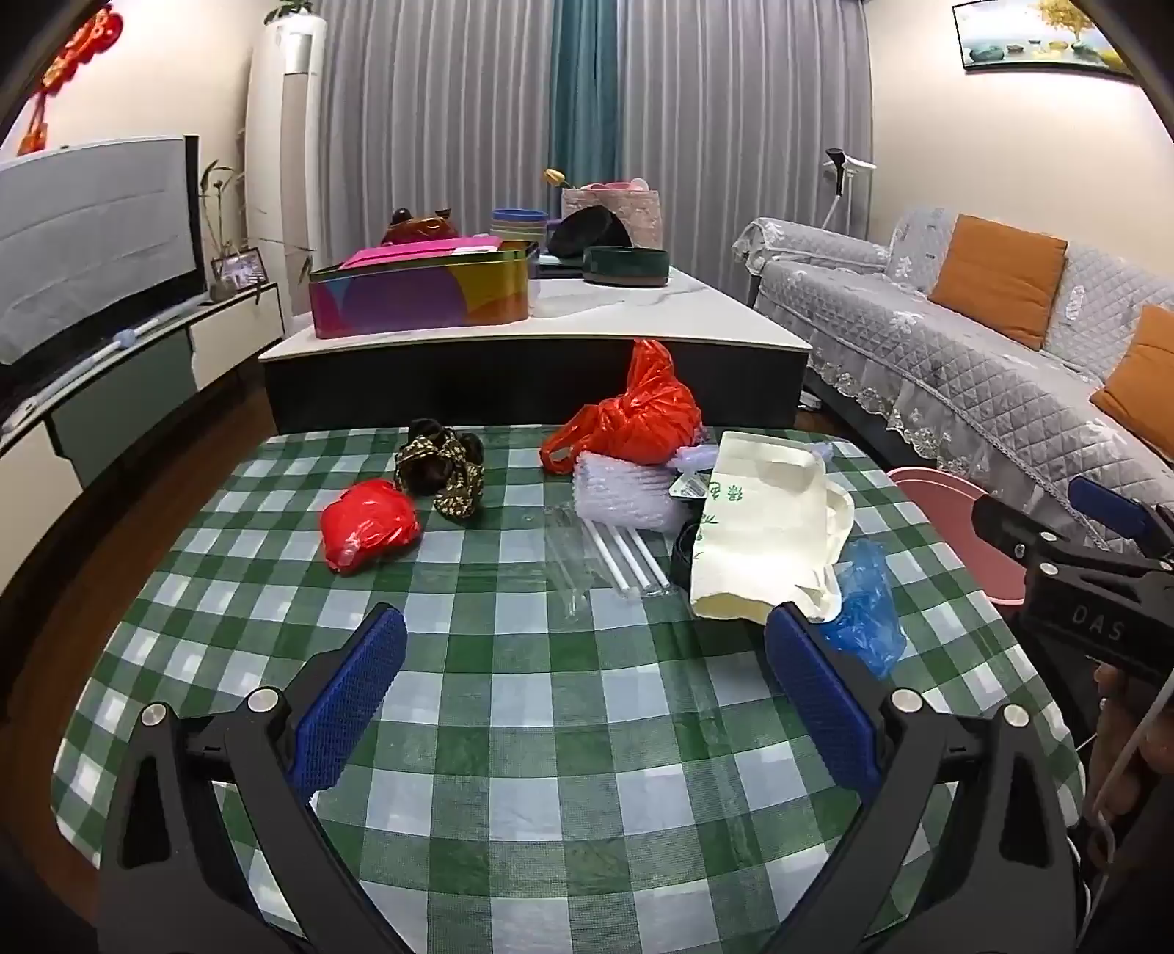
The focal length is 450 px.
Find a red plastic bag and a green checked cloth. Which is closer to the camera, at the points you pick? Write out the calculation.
Red plastic bag: pixel (642, 425), depth ≈ 33.0 cm
Green checked cloth: pixel (605, 780), depth ≈ 17.3 cm
Comparison: 17.3 < 33.0
Answer: green checked cloth
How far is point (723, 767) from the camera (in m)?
0.175
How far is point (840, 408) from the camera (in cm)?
114.1
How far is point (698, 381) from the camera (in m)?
0.428
